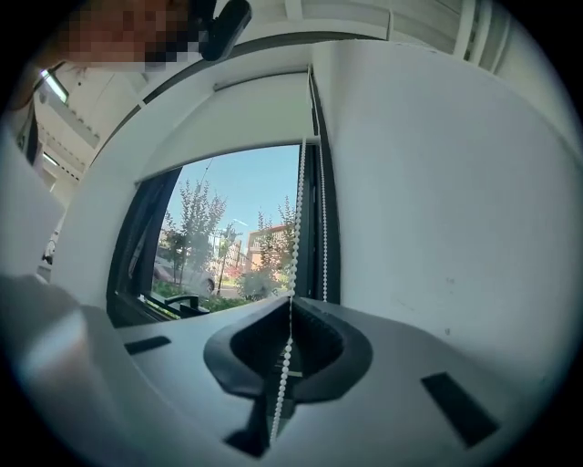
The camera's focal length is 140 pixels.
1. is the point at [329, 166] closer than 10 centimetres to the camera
nope
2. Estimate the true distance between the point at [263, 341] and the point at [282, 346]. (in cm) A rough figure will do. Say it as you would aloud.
three centimetres
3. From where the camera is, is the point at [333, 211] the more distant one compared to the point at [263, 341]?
yep
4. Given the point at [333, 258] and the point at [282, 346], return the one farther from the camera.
the point at [333, 258]
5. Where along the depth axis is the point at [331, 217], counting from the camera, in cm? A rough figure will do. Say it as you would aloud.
twenty-four centimetres
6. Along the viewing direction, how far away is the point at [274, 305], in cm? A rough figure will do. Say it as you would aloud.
eight centimetres
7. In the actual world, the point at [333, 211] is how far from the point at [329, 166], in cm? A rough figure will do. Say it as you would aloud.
eleven centimetres
